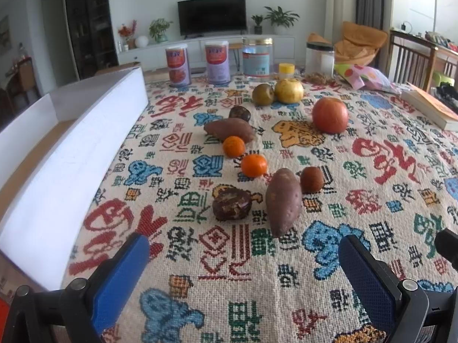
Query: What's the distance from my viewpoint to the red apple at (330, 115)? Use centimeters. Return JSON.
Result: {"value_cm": 34.6}
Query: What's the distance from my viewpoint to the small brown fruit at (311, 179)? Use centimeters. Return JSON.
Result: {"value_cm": 25.2}
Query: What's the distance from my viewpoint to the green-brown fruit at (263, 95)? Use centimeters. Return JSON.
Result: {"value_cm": 44.6}
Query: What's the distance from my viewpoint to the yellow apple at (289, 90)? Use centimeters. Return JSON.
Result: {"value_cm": 44.4}
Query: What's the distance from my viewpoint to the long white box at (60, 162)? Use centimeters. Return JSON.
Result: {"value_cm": 19.8}
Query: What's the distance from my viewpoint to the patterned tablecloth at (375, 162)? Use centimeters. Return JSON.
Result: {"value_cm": 30.8}
